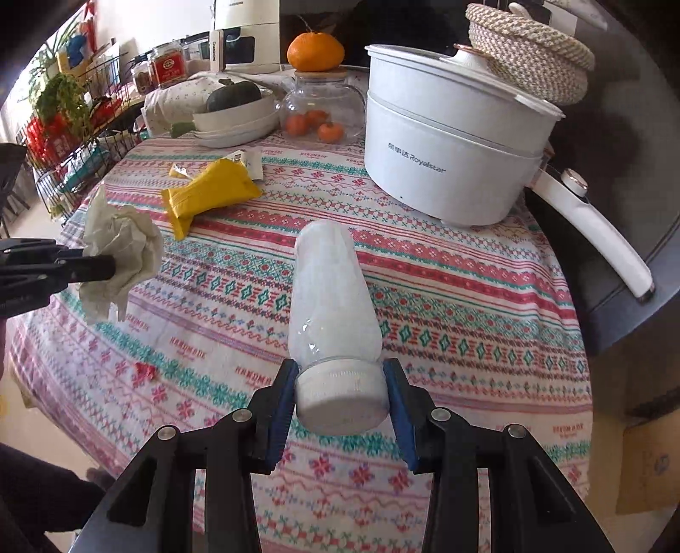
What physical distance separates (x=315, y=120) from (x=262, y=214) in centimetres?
20.4

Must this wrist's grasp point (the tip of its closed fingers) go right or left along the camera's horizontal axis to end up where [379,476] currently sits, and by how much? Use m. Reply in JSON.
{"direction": "right", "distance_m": 0.025}

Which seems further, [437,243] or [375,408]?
[437,243]

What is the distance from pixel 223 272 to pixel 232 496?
221mm

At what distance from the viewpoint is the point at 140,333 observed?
193 mm

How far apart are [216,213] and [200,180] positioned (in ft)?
0.159

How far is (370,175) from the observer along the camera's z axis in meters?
0.297

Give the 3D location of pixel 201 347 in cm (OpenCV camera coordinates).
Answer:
(-11.8, 4.1, 19.5)

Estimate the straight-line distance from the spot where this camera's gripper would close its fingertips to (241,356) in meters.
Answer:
0.104

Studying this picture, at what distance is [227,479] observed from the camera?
2.03 inches

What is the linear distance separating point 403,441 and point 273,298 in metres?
0.173

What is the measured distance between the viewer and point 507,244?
272mm

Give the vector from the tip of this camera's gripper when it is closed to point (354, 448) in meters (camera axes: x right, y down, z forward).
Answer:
(0.008, 0.068, 0.033)

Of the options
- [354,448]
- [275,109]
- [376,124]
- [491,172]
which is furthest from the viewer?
[275,109]

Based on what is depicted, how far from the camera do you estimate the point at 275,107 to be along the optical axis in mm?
353

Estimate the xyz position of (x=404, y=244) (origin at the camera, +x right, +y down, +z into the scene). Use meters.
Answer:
(0.065, -0.057, 0.261)

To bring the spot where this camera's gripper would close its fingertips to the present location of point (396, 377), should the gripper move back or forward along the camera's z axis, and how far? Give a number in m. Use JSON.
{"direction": "back", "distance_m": 0.026}

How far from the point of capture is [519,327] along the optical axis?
21.4 cm

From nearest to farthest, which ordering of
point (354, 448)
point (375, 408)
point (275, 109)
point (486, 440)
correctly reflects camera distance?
point (486, 440) → point (375, 408) → point (354, 448) → point (275, 109)

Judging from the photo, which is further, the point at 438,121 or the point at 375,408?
the point at 438,121

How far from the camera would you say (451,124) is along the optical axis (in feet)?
0.570

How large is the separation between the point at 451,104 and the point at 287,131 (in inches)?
11.97

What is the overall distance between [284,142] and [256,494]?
460 mm

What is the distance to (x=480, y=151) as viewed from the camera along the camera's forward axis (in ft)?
0.599

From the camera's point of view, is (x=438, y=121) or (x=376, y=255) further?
(x=376, y=255)

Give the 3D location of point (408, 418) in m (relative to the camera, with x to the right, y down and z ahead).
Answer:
(0.022, 0.040, 0.080)

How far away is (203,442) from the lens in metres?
0.068
